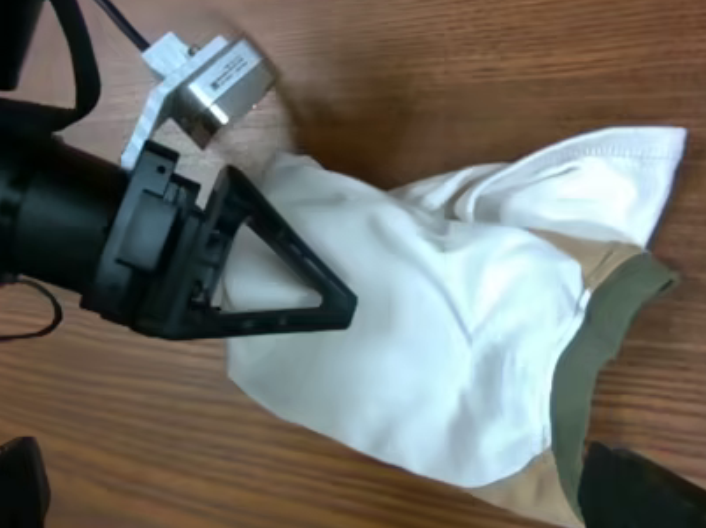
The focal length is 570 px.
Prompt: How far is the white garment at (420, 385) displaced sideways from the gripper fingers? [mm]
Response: 38mm to the right

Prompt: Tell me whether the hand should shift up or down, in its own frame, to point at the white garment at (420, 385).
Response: down

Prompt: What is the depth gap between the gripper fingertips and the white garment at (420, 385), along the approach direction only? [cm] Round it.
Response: approximately 12cm

